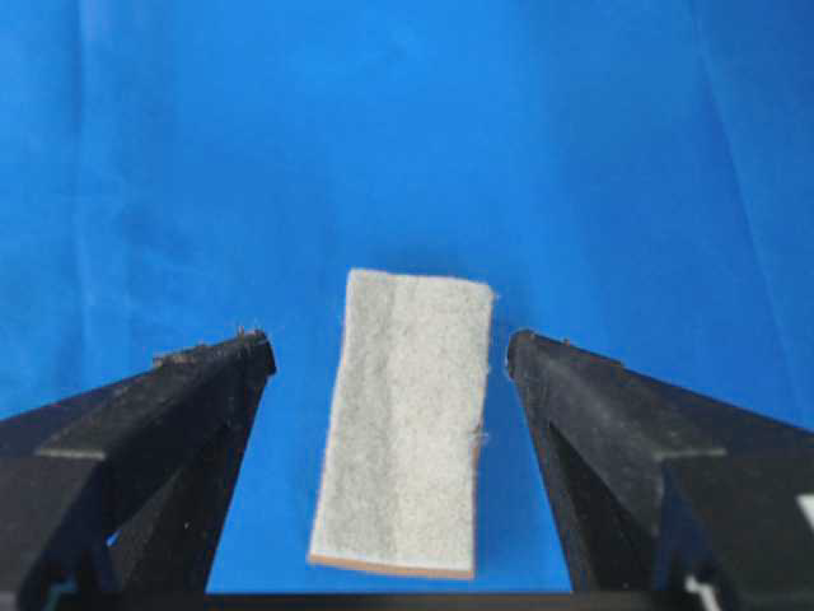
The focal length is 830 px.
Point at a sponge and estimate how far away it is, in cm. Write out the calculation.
Pixel: (407, 420)
Edge pixels: (390, 573), (417, 275)
Span in the image = sqrt((417 - 390)^2 + (573 - 275)^2) = 299 px
Physical span: about 11.1 cm
Depth = focal length * physical span / span in the image = 830 * 11.1 / 299 = 30.8 cm
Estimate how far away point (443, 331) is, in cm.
31.0
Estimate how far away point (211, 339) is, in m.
0.34
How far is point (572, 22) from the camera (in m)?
0.39
